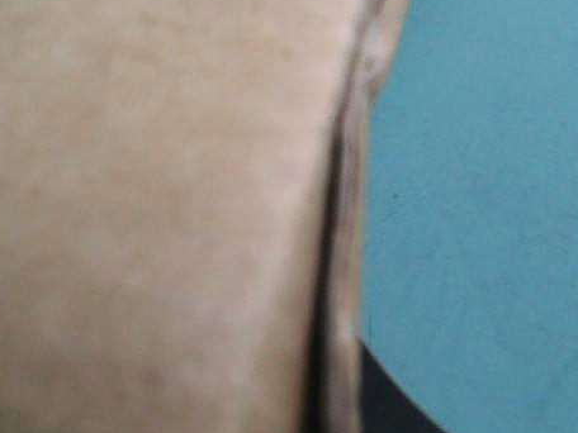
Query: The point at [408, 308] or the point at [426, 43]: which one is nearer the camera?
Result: point at [408, 308]
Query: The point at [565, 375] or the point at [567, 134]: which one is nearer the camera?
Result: point at [565, 375]
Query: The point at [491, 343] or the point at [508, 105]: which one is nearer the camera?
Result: point at [491, 343]
